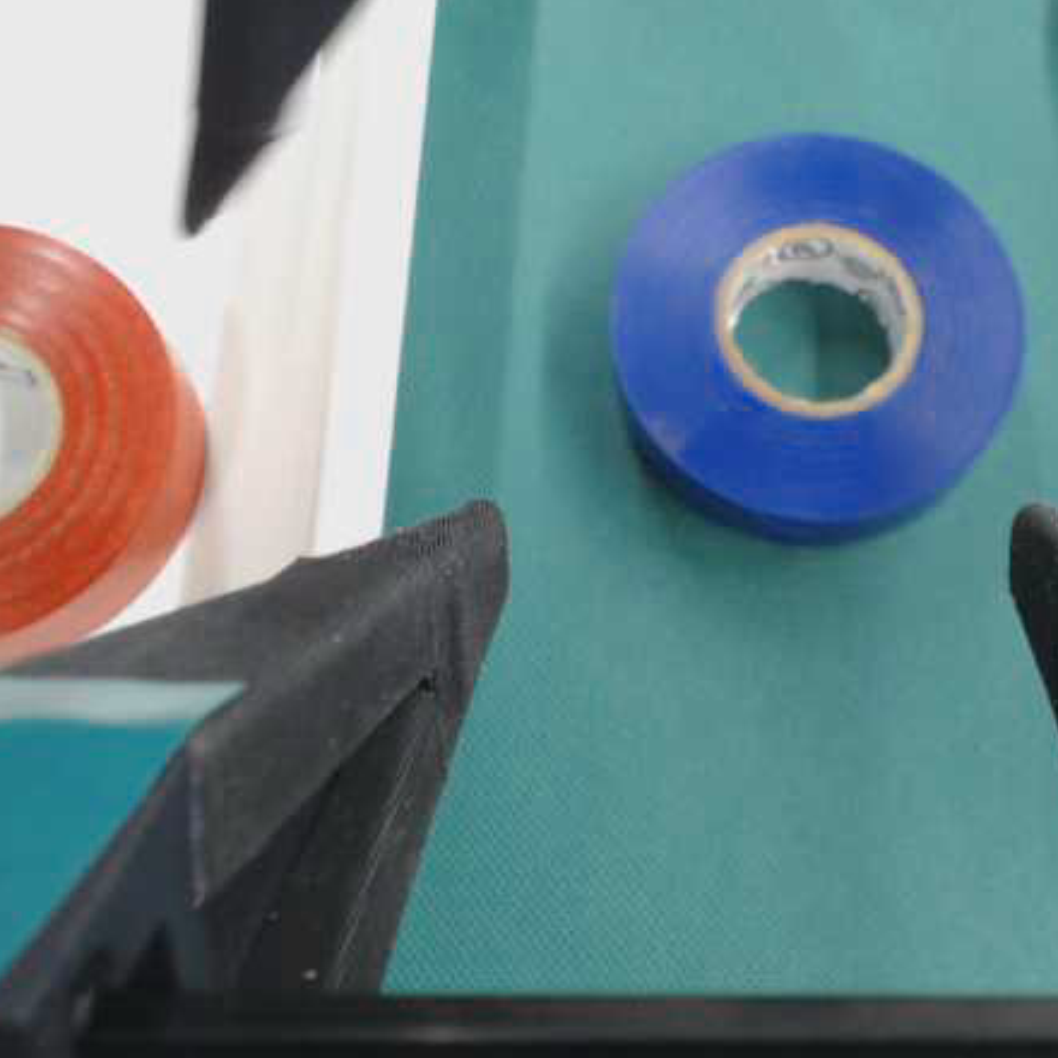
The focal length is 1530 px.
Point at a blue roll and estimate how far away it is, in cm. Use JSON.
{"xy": [813, 477], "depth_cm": 26.2}
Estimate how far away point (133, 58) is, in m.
0.293
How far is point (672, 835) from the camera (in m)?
0.258
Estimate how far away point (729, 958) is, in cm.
25.3
